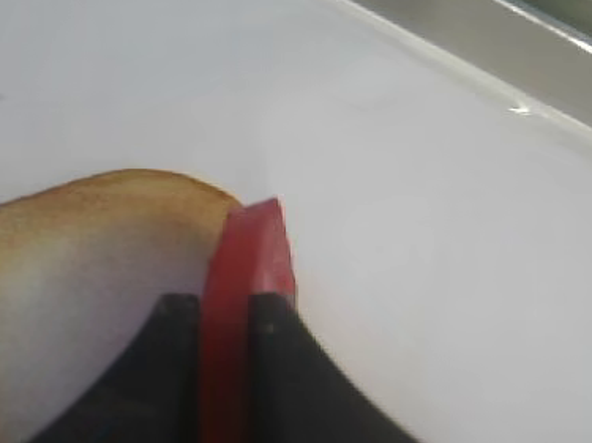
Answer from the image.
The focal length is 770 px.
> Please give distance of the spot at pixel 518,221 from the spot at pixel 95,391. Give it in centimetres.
About 16.7 cm
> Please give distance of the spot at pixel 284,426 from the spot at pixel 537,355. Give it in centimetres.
About 16.1 cm
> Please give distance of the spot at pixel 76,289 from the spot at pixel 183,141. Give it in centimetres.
About 5.3 cm
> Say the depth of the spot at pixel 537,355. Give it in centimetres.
About 22.5 cm
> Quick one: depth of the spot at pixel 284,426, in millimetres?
About 80 mm
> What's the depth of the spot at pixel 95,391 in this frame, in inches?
About 3.4 in
